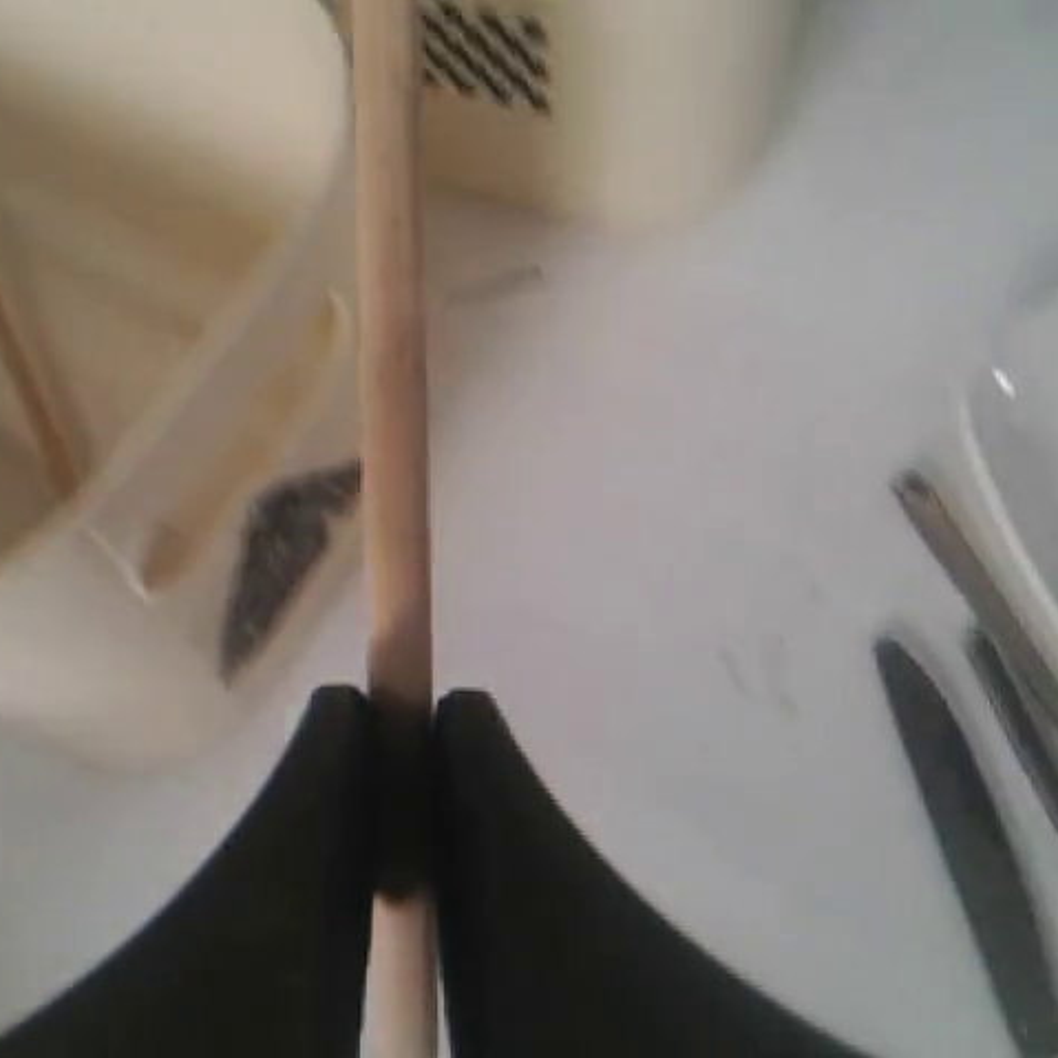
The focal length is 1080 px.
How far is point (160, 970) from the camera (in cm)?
6.8
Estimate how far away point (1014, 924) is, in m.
0.27
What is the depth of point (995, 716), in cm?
29.3
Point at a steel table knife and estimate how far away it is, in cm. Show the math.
Pixel: (981, 864)
Endpoints: (946, 858), (1006, 836)
Apparent size = √((1006 − 946)² + (858 − 836)²) = 64 px
Actual size ≈ 1.6 cm
Distance from the camera = focal length × actual size ÷ apparent size = 1080 × 1.6 ÷ 64 = 27.0 cm
